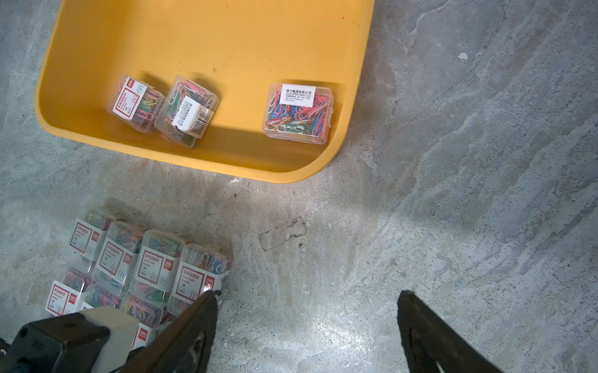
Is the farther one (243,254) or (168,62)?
(168,62)

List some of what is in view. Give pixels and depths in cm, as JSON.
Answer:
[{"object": "yellow storage box", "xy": [194, 161], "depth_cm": 18.1}]

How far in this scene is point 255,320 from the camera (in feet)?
0.75

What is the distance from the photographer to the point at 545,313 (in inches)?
7.02

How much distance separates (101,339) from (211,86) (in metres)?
0.25

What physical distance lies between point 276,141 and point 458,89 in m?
0.20

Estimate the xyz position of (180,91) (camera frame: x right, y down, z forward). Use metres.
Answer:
(-0.147, -0.103, 0.248)

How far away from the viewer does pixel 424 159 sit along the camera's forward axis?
21.1 centimetres

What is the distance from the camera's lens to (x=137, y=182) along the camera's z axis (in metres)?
0.28

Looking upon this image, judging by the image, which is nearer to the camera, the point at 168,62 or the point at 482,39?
the point at 482,39

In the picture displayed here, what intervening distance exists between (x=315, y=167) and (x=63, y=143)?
0.40 m

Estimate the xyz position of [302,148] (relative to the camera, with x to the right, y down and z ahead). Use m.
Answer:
(-0.002, -0.038, 0.237)

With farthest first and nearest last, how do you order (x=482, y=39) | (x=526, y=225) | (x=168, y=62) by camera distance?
(x=168, y=62) > (x=482, y=39) > (x=526, y=225)

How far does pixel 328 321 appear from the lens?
0.697 feet

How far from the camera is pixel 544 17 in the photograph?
0.20 m

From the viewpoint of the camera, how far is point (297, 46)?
0.823 feet

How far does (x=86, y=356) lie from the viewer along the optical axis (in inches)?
4.74

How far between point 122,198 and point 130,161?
47mm
